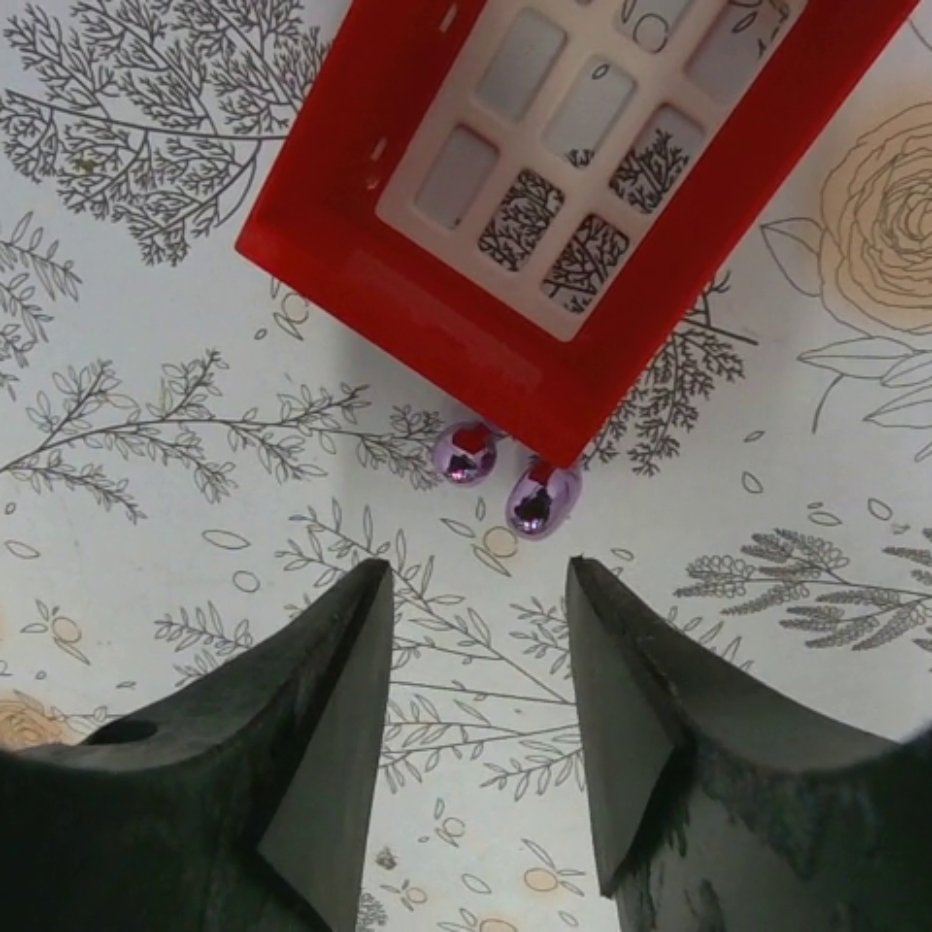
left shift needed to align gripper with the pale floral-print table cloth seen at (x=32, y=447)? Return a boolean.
True
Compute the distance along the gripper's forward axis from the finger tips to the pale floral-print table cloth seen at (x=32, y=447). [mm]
47 mm.
